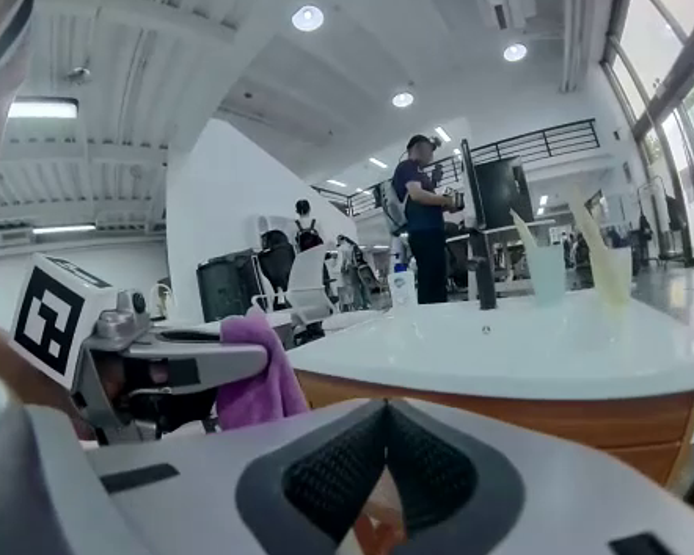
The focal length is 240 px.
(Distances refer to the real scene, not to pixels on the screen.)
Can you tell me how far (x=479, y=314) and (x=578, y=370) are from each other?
0.313 meters

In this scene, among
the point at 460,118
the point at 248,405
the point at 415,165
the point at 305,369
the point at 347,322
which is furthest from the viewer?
the point at 460,118

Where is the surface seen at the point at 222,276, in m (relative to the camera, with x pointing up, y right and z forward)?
(0.012, -1.238, 2.272)

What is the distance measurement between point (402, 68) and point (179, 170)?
5.326 meters

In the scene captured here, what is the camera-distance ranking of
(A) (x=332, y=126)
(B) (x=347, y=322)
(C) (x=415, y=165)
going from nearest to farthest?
(B) (x=347, y=322), (C) (x=415, y=165), (A) (x=332, y=126)

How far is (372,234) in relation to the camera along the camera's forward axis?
24.378 ft

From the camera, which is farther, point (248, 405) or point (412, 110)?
point (412, 110)

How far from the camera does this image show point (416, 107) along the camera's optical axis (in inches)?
218.92

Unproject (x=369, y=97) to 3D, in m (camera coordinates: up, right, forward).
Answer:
(4.842, 0.455, 5.507)

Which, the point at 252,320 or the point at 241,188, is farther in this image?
the point at 241,188

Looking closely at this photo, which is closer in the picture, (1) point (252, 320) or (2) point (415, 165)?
(1) point (252, 320)

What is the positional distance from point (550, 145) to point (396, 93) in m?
4.097

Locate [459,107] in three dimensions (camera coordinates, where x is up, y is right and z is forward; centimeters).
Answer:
(454.6, 277.6, 500.1)

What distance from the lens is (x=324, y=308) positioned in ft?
5.368

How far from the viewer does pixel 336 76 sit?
477.9cm

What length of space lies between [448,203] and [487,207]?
0.267 meters

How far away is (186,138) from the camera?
2.246m

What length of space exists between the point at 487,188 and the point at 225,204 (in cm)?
352.4

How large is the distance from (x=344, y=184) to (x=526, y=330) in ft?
27.442

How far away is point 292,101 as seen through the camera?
550.3 cm

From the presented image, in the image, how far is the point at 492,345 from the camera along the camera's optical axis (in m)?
0.262

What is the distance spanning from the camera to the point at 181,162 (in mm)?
2453

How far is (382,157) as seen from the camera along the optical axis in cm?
695.3
